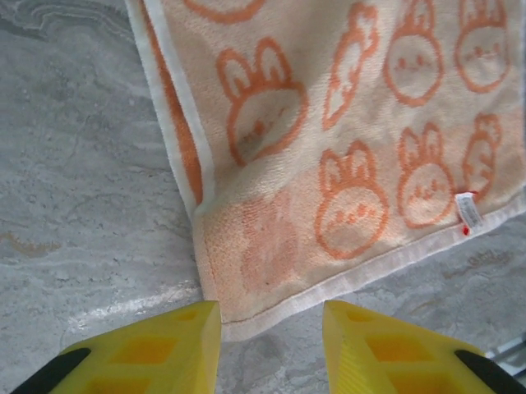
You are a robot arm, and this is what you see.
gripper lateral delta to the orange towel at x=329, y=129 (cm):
3.2 right
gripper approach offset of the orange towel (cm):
10.8
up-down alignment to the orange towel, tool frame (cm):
2.9 up
